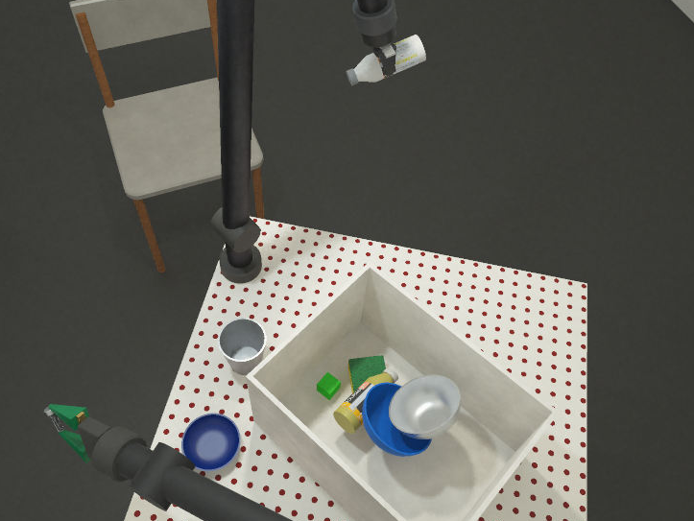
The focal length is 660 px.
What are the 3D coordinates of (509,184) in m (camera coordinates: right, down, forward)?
(0.654, -0.306, 2.688)

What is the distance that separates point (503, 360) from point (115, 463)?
0.754 m

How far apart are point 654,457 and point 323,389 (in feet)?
4.584

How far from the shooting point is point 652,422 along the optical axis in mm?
2189

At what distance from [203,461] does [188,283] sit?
48.78 inches

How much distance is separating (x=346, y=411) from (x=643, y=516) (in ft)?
4.404

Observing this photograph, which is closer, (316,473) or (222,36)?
(222,36)

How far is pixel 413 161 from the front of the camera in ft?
8.937

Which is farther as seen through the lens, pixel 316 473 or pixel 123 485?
pixel 123 485

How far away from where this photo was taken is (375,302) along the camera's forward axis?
4.114ft

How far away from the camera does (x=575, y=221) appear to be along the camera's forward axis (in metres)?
2.609

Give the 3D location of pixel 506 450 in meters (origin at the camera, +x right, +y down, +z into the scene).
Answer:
(0.295, 0.352, 1.241)

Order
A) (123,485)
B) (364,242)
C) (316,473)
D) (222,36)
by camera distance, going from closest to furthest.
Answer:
(222,36) < (316,473) < (364,242) < (123,485)

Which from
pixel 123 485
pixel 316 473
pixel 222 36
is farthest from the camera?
pixel 123 485

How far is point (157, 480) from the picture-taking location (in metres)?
0.950

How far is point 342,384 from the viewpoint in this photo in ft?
4.234

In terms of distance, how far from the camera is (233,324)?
1252 mm

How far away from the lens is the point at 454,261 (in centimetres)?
146.0

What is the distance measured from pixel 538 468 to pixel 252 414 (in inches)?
20.94

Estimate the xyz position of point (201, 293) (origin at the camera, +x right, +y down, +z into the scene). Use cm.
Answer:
(-51.6, 11.6, 234.3)

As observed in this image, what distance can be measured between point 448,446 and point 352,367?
0.753 ft

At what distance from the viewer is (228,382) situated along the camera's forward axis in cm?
128.2
